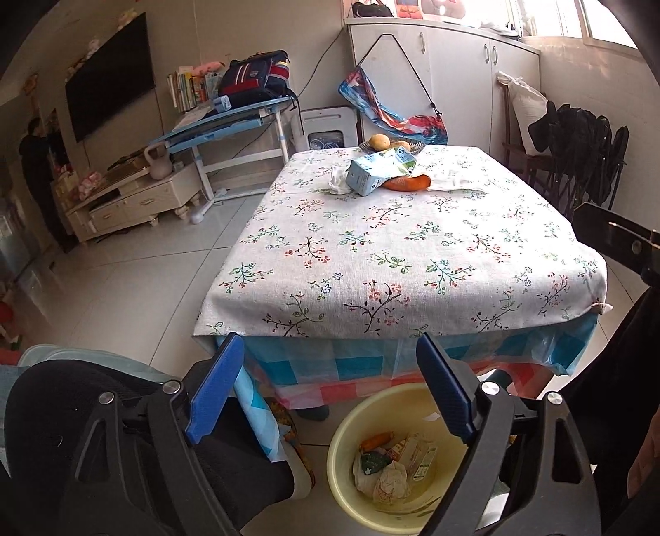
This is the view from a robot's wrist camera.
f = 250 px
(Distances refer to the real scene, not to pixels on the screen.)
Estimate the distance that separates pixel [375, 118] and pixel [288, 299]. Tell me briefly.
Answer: About 1.228 m, straight-line.
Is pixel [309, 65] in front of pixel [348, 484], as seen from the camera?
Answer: nope
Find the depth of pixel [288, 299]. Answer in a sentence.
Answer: The depth is 0.225 m.
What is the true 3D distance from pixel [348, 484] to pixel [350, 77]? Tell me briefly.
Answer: ~1.472 m
